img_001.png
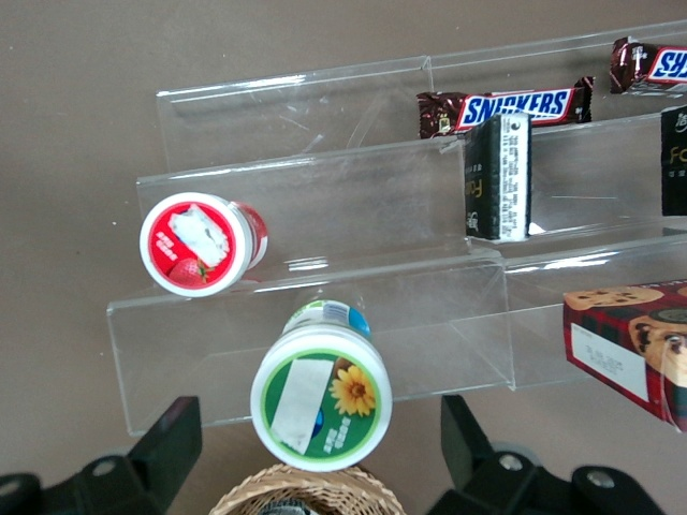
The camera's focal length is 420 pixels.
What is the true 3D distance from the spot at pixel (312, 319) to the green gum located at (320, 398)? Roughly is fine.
5 cm.
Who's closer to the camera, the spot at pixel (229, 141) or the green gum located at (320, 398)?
The green gum located at (320, 398).
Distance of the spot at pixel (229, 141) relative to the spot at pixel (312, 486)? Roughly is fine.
31 cm.
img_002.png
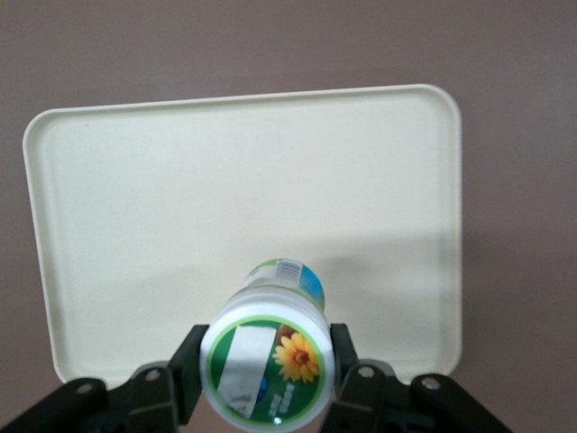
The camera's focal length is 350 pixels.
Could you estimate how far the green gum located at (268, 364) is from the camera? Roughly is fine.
13 cm.
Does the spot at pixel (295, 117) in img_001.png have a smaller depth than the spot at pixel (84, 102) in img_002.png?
No.
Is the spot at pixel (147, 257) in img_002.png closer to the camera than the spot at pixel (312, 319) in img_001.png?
No.
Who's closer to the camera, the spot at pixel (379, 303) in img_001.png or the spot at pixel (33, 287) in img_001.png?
The spot at pixel (379, 303) in img_001.png.
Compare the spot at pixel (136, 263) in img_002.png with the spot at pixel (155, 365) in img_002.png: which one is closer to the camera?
The spot at pixel (155, 365) in img_002.png.
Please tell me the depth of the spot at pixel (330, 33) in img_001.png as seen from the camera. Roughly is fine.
37 cm.
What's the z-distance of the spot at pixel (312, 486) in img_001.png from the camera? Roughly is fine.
34 cm.
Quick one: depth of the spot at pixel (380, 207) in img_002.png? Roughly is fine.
31 cm.
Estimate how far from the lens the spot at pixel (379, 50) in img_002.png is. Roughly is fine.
30 cm.
